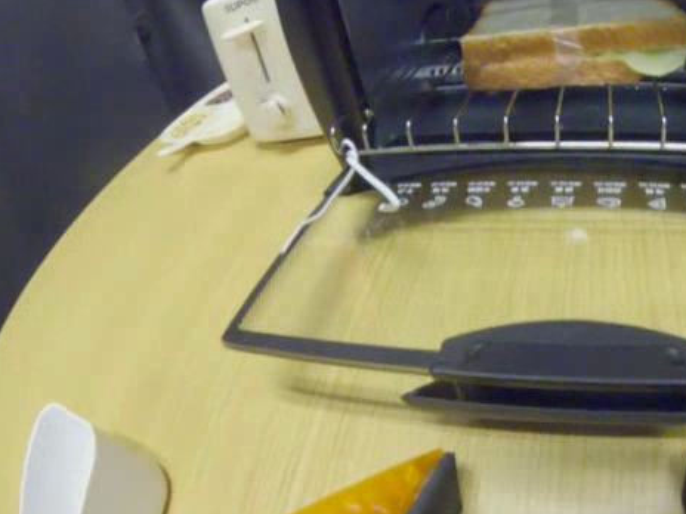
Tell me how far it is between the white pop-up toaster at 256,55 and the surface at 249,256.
172 millimetres
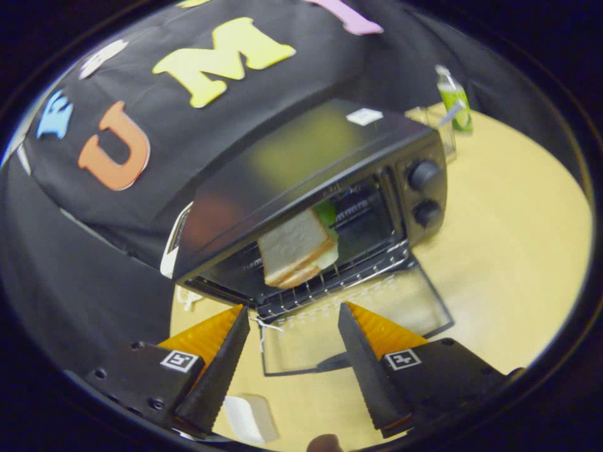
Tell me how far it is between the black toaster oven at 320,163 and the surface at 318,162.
4 millimetres
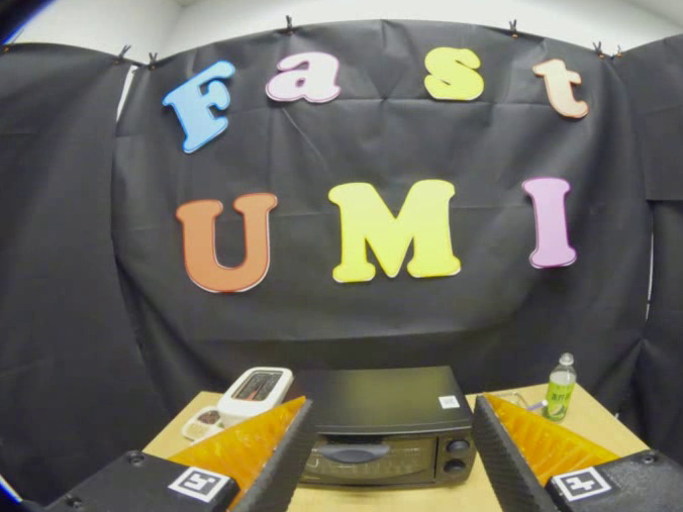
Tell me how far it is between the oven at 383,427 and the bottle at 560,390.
391 millimetres
